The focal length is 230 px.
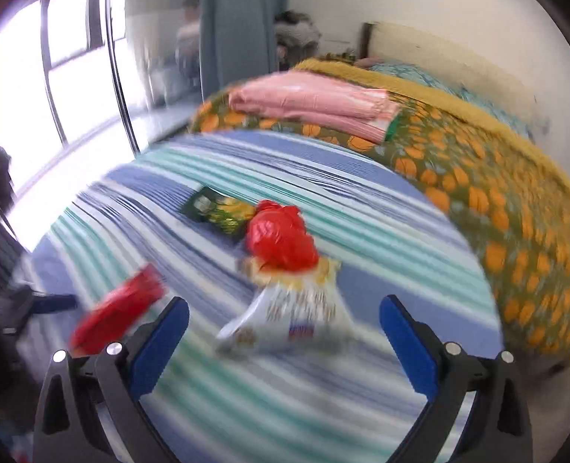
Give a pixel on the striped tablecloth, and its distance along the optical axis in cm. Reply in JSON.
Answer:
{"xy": [357, 221], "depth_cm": 25.0}

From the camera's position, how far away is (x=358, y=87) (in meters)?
0.48

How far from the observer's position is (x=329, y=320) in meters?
0.13

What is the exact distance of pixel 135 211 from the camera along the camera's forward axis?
0.26 metres

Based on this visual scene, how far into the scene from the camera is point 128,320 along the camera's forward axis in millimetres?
139

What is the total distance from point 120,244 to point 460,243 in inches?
16.58

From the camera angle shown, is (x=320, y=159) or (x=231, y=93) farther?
(x=231, y=93)

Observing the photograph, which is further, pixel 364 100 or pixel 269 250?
pixel 364 100

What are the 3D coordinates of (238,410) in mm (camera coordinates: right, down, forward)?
(-32, 124, 122)

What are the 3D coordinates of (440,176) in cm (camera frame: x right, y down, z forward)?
(26.3, -9.5, 31.7)

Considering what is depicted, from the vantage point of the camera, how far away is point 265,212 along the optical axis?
0.18 metres

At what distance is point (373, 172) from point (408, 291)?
20.2 centimetres

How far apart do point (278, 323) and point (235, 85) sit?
1.950 feet

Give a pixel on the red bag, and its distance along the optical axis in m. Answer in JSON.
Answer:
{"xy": [280, 240], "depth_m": 0.158}

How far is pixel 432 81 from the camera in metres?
1.18

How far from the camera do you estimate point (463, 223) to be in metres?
0.29

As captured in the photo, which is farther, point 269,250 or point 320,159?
point 320,159

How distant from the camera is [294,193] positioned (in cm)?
28.2

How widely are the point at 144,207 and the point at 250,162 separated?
16.7 cm
